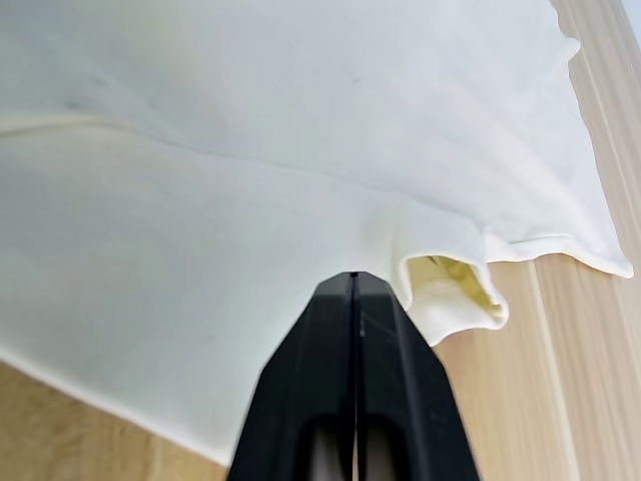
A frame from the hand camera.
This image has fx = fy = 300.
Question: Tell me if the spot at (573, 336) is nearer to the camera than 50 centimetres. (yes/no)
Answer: yes

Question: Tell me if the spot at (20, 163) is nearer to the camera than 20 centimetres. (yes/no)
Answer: yes

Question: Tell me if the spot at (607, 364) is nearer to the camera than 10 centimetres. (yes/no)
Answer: no

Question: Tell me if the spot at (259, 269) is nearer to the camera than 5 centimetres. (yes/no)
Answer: no

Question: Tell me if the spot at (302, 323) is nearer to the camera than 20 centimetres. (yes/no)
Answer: yes

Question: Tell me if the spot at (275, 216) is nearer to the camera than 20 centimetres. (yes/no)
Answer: yes

